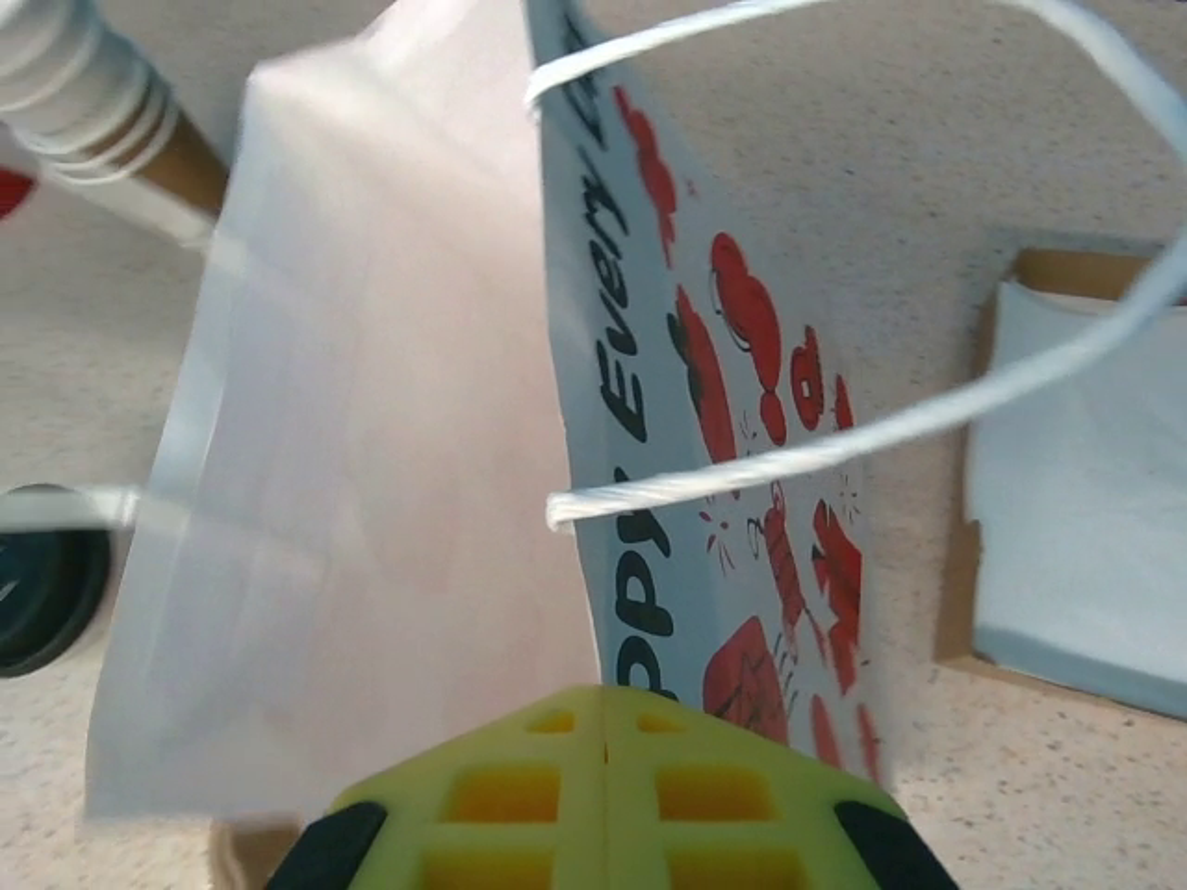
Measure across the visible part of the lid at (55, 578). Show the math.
Actual span ≈ 5.6 cm
Edge pixels: (55, 531), (55, 657)
Apparent span = 657 - 531 = 126 px
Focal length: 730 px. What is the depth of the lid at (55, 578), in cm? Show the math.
Depth = focal length · actual span / apparent span = 730 · 5.6 / 126 = 32.4 cm
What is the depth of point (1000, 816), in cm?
33.3
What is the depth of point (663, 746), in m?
0.073
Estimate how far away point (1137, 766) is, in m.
0.330
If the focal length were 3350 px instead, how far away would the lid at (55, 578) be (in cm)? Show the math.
Depth = focal length · actual span / apparent span = 3350 · 5.6 / 126 = 148.9 cm
